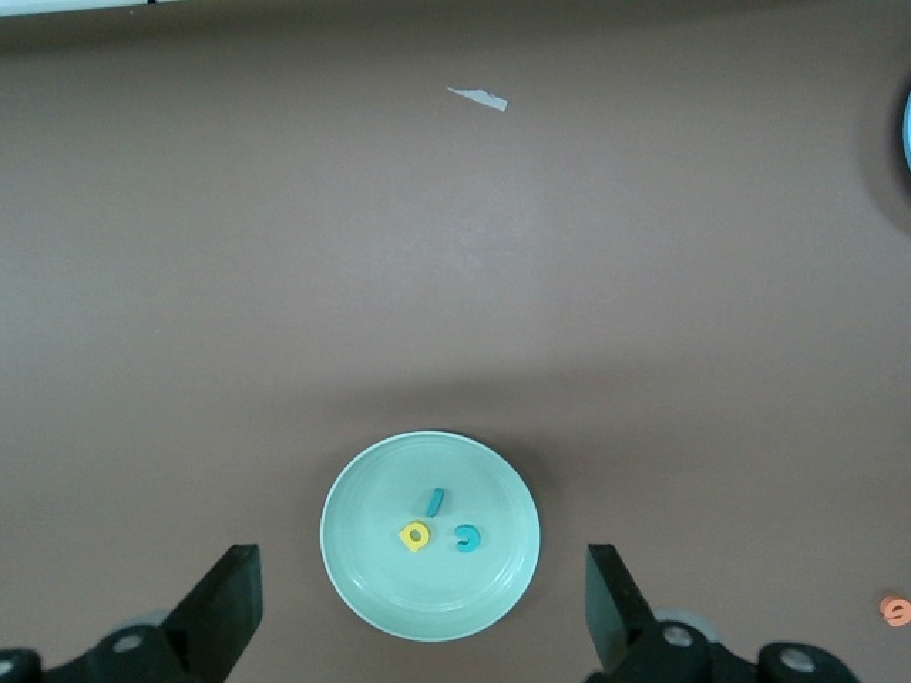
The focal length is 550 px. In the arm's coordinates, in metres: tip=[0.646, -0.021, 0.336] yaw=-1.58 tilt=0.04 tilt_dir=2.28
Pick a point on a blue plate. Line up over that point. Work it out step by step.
Blue plate: pixel (447, 589)
Spot straight below the gripper: (460, 372)
Error right in the image: about -0.016 m
Error up in the image: about -0.206 m
Image right, in the arm's axes = (cos(yaw), sin(yaw)) = (cos(-1.58), sin(-1.58)) = (-0.009, -1.000)
Image up, in the arm's axes = (-sin(yaw), cos(yaw)) = (1.000, -0.009)
Move = error right * image right + error up * image up = -0.016 * (-0.009, -1.000) + (-0.206) * (1.000, -0.009) = (-0.206, 0.018) m
Target = tip + move = (0.646, -0.021) + (-0.206, 0.018) = (0.440, -0.003) m
Distance to move = sqrt((-0.206)^2 + 0.018^2) = 0.207 m
Lined up before moving (within 0.02 m)? 0.207 >= 0.02, so no
